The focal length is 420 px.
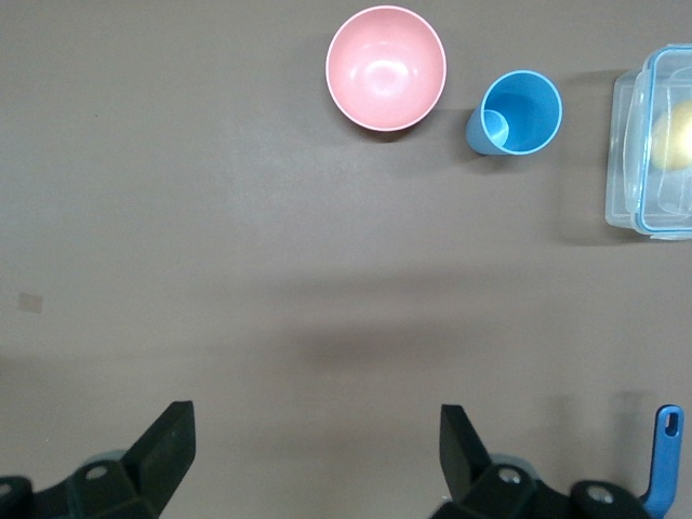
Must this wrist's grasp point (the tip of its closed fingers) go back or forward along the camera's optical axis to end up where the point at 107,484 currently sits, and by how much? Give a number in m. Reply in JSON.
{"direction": "back", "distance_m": 0.063}

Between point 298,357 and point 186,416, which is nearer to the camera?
point 186,416

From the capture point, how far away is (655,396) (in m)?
0.571

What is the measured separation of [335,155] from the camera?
53.2 centimetres

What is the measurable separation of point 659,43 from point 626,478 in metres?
0.582

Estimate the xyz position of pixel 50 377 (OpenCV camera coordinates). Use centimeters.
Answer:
(-40.8, 15.9, 56.6)

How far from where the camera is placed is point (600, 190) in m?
0.539

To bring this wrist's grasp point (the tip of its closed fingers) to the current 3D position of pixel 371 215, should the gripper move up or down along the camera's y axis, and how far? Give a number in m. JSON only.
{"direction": "up", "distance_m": 0.118}

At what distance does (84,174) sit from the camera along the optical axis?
53.4 centimetres

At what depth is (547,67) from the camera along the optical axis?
1.708ft

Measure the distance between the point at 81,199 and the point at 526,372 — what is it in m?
0.632

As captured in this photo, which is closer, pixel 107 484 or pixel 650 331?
pixel 107 484

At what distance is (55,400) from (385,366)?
17.92 inches

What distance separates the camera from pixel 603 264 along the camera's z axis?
55.0 centimetres

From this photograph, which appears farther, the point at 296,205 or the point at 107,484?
the point at 296,205

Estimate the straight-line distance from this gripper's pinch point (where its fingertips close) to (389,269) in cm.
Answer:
39.4

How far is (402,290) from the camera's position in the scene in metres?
0.553

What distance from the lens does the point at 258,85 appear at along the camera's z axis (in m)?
0.522

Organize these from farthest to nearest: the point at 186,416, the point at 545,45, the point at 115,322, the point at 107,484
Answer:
the point at 115,322
the point at 545,45
the point at 186,416
the point at 107,484

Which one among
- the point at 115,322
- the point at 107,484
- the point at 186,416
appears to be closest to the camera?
the point at 107,484

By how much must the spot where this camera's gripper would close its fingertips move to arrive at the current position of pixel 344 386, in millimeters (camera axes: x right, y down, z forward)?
(5, 110, 404)

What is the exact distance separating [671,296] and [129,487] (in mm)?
665

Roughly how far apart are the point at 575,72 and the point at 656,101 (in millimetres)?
97

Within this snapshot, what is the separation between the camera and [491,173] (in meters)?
0.535

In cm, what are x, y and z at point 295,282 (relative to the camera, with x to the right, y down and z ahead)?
(-7.0, 2.8, 55.1)

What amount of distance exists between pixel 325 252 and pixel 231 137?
18.8 cm

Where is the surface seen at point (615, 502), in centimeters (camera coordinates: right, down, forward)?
(5.9, 5.3, 9.2)
